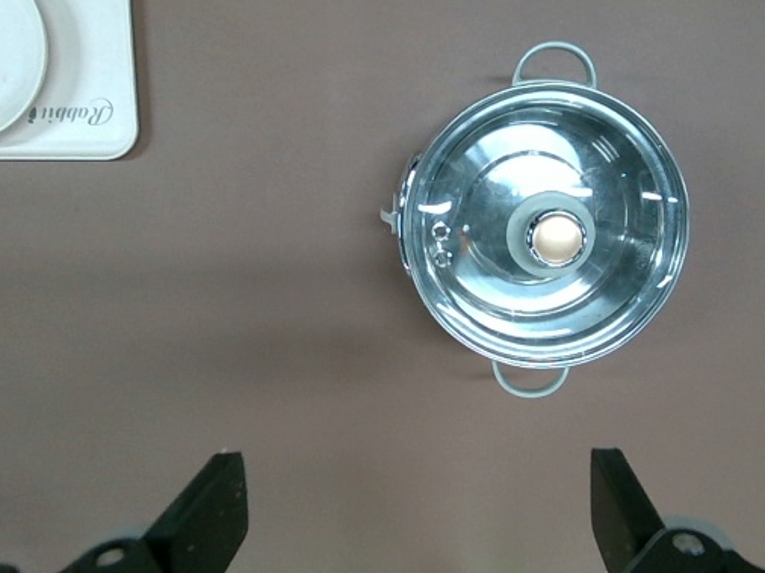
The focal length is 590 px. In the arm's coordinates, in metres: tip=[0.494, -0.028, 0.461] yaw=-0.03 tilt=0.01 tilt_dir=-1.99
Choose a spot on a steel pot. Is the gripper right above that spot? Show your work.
Steel pot: pixel (545, 236)
Spot straight below the gripper: (442, 264)
Offset right in the picture ~ 0.078 m
Offset up in the picture ~ 0.032 m
Picture right, in the arm's axes = (cos(yaw), sin(yaw)) = (cos(-0.03), sin(-0.03)) = (1.000, -0.030)
Picture up, in the arm's axes = (-sin(yaw), cos(yaw)) = (0.030, 1.000)
Move = offset right * picture right + offset up * picture up = 0.078 * (1.000, -0.030) + 0.032 * (0.030, 1.000) = (0.079, 0.030) m
New position = tip + move = (0.494, -0.028) + (0.079, 0.030) = (0.573, 0.002) m
Distance to move = sqrt(0.079**2 + 0.030**2) = 0.085 m
Lined up (within 0.02 m)? 0.085 >= 0.02, so no
